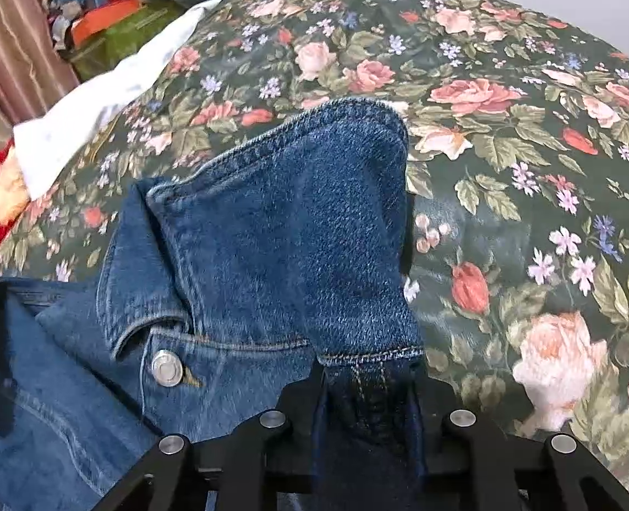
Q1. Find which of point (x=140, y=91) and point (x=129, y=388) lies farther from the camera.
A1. Point (x=140, y=91) is further away.

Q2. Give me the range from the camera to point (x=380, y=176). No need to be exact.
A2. Roughly 10 cm.

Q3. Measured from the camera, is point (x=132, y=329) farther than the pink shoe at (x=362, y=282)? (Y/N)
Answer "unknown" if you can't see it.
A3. unknown

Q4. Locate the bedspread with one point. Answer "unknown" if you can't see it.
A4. (x=557, y=169)

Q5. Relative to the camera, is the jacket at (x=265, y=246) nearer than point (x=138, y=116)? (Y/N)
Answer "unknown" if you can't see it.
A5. Y.

